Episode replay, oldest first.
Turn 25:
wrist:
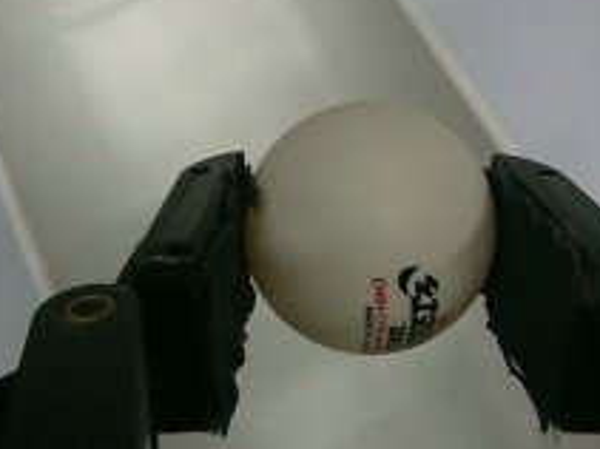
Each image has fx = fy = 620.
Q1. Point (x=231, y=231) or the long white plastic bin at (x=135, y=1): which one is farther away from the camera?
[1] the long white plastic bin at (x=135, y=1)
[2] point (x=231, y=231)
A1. 1

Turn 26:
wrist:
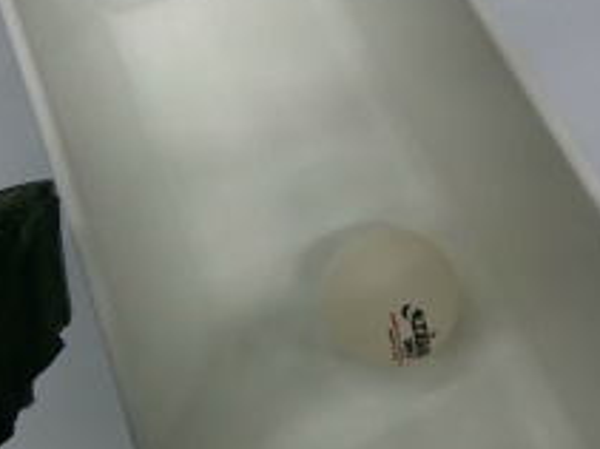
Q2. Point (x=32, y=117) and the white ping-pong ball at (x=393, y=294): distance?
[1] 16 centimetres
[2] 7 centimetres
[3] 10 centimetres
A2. 1

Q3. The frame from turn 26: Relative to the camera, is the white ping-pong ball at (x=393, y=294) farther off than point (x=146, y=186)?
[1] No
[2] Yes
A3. 1

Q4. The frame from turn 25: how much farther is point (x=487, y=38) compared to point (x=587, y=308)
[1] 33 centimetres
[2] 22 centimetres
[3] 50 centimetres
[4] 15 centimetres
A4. 4

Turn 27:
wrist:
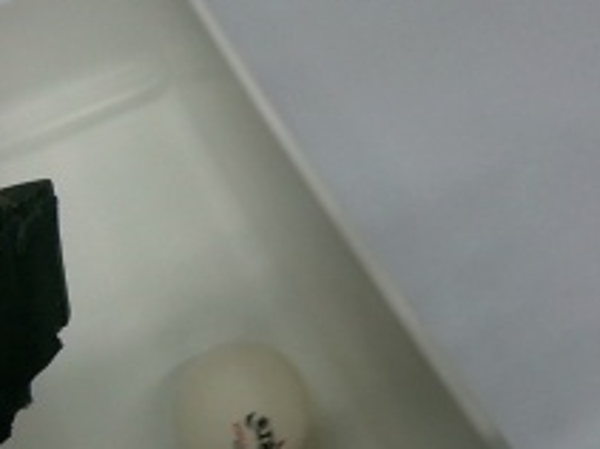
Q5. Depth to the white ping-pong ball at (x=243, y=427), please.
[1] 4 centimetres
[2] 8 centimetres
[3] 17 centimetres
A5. 3

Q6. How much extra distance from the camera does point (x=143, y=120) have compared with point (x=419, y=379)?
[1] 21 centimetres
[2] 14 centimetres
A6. 2

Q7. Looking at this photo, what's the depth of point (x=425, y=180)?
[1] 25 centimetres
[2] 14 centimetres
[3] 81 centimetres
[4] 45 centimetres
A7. 1

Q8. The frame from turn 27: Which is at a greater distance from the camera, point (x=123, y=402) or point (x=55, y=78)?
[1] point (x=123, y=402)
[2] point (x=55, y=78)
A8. 2

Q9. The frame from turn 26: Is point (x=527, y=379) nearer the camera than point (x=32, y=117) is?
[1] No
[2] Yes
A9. 2

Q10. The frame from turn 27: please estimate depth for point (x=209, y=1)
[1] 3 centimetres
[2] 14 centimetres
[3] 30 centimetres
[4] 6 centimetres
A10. 3

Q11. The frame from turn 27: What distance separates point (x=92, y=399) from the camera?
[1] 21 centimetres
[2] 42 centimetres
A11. 1

